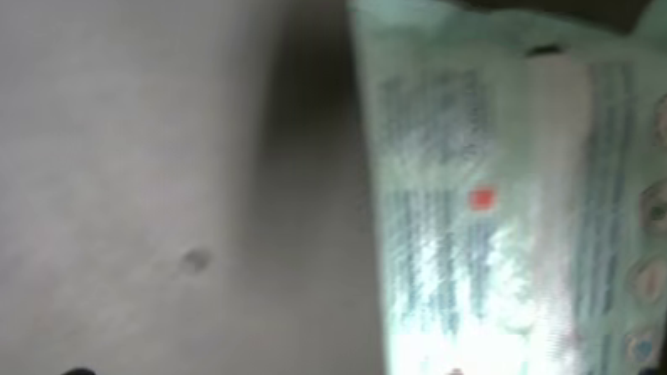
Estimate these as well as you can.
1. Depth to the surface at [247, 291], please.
It's roughly 15.4 centimetres from the lens.
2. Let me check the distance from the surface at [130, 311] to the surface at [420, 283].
I'd say 8.2 centimetres.
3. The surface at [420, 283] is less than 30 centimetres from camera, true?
Yes
